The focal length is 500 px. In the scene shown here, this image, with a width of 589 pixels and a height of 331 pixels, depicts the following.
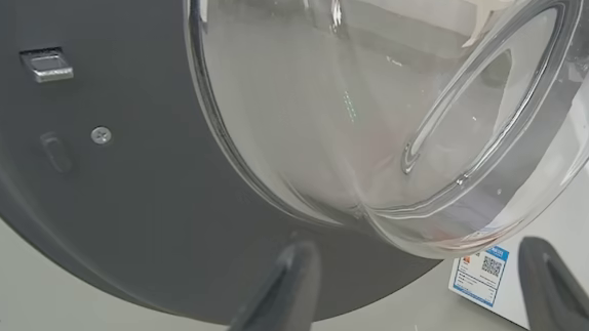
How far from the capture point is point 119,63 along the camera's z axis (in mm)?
224

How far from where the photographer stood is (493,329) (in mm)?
705

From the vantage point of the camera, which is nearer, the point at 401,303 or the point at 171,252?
the point at 171,252

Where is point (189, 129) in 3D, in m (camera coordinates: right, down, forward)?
(-0.044, -0.015, 0.245)

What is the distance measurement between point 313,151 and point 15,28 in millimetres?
128

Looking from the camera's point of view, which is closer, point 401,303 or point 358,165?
point 358,165

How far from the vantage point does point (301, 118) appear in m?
0.26

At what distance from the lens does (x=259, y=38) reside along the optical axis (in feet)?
0.77

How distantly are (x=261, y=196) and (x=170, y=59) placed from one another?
82 mm

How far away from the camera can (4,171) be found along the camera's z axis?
0.743ft

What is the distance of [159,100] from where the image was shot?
235 mm

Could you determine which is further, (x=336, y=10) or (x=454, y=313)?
(x=454, y=313)

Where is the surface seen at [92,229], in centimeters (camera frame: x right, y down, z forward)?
(-8.8, 3.0, 25.5)

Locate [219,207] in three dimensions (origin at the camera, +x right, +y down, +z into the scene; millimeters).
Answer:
(-36, 22, 272)

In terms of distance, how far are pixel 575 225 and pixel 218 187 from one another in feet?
1.55

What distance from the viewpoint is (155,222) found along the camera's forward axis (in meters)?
0.27

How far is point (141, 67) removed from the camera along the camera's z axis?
22.7 centimetres

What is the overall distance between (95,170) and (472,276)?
1.944 ft

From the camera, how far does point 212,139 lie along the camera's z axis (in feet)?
0.82

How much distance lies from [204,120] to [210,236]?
0.07m
